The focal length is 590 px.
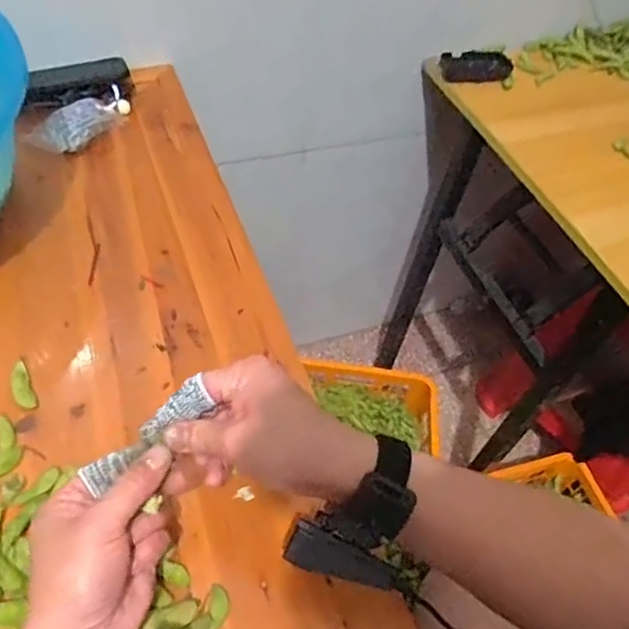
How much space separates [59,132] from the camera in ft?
2.200

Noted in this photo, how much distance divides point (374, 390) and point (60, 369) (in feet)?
2.616

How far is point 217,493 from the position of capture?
451 millimetres

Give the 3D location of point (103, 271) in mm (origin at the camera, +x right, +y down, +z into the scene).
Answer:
(-205, -41, 579)

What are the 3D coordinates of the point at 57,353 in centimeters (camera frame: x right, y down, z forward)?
(-22.2, 3.3, 51.4)

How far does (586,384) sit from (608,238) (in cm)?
27.4

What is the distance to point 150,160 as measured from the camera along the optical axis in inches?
27.21

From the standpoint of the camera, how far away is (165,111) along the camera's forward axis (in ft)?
2.462

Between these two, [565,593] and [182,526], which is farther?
[182,526]

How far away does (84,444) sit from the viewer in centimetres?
46.8

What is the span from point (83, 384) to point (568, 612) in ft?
1.283

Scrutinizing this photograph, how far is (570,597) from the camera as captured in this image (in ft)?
1.126

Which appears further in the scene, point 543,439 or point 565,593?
point 543,439

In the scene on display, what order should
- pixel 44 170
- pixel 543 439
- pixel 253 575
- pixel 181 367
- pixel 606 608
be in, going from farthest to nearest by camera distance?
1. pixel 543 439
2. pixel 44 170
3. pixel 181 367
4. pixel 253 575
5. pixel 606 608

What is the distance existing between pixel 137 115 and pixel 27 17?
0.608 m

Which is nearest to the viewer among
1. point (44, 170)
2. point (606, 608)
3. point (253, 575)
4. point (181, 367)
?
point (606, 608)

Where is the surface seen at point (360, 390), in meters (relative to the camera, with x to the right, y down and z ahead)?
(0.092, 0.153, 1.201)

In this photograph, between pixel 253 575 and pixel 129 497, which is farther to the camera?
pixel 253 575

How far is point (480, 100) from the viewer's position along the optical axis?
97.0 cm

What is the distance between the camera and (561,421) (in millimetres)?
1224

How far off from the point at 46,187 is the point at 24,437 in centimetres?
30.2

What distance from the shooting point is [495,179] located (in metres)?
0.948

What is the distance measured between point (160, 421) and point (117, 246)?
0.280 metres
